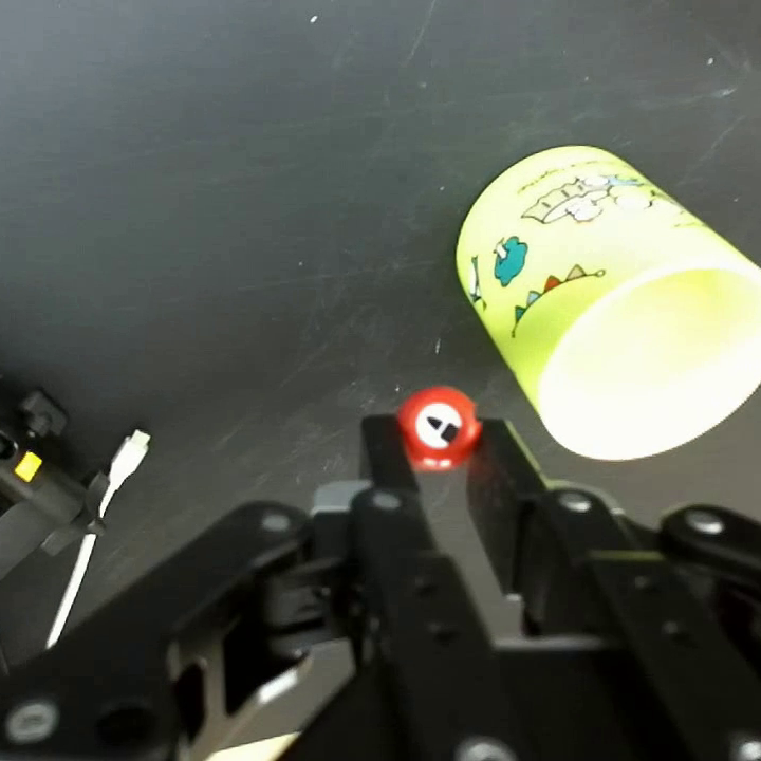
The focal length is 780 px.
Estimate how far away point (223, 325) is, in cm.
34.2
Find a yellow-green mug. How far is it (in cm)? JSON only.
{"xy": [642, 323], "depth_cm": 32.4}
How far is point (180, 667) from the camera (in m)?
0.09
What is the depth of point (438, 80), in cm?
29.0
